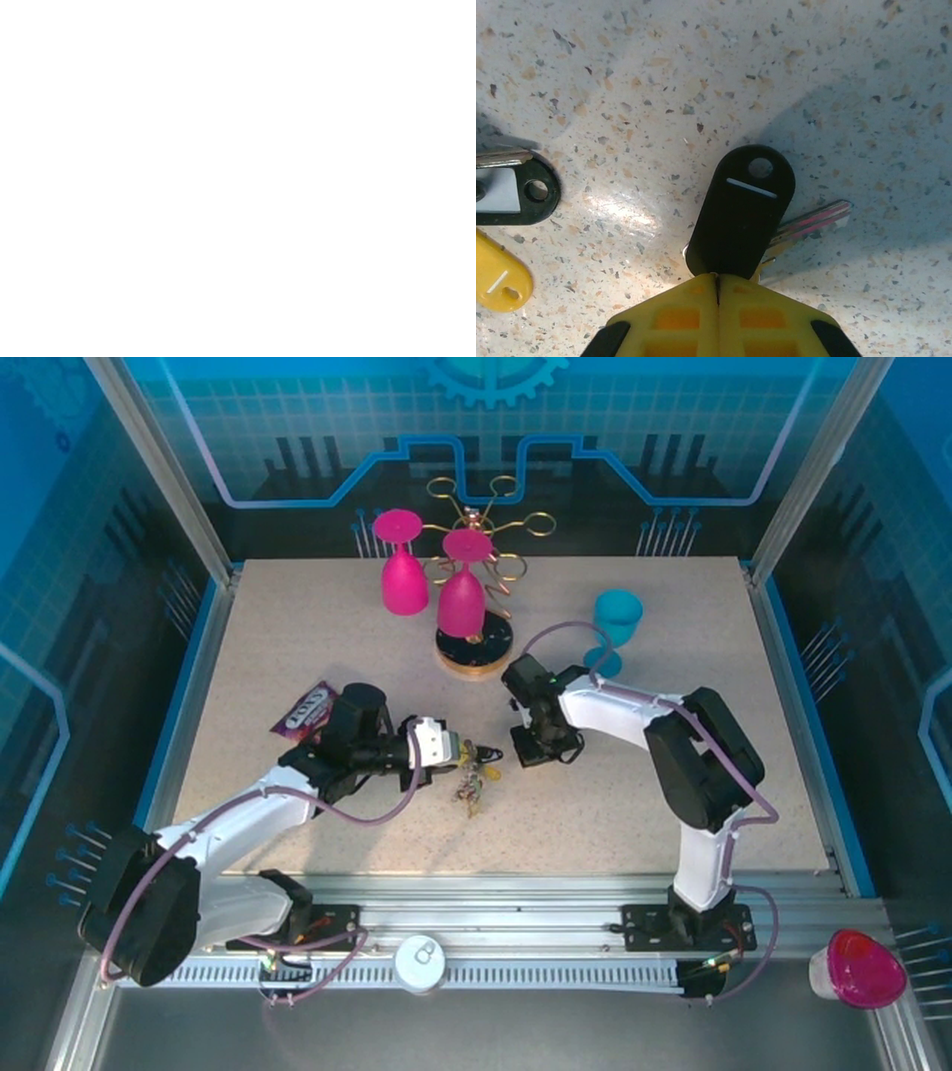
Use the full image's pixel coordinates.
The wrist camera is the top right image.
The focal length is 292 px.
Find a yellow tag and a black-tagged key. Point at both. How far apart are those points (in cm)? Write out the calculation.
Yellow tag: pixel (498, 283), depth: about 10.2 cm
Black-tagged key: pixel (740, 212), depth: about 8.3 cm
Gap in the image plane: about 8.8 cm
Depth gap = 10.2 - 8.3 = 1.9 cm
Total distance = sqrt(gap in the image plane^2 + depth gap^2) = sqrt(8.8^2 + 1.9^2) = 9.0 cm
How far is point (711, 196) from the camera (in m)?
0.083
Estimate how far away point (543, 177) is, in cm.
8.7
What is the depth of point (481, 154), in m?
0.083
